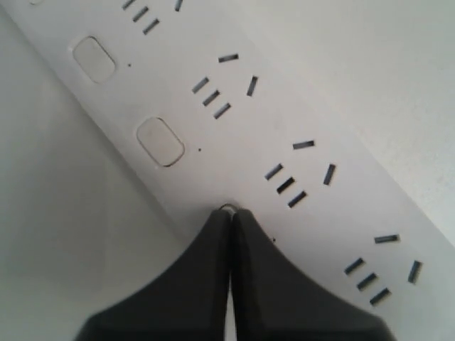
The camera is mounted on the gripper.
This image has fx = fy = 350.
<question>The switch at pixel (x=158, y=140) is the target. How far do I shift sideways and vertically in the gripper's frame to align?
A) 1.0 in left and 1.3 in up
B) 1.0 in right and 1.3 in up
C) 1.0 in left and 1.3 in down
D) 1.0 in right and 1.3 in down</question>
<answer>A</answer>
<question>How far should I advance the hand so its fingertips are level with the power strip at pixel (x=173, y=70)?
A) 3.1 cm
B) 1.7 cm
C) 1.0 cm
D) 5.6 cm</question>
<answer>A</answer>
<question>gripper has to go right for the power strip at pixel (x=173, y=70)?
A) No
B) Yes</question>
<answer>A</answer>
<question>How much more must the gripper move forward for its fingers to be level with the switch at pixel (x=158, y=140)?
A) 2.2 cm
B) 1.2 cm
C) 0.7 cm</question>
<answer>A</answer>
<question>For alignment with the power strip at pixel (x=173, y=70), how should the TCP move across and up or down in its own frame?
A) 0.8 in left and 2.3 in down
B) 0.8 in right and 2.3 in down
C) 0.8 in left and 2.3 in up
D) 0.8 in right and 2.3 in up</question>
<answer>C</answer>
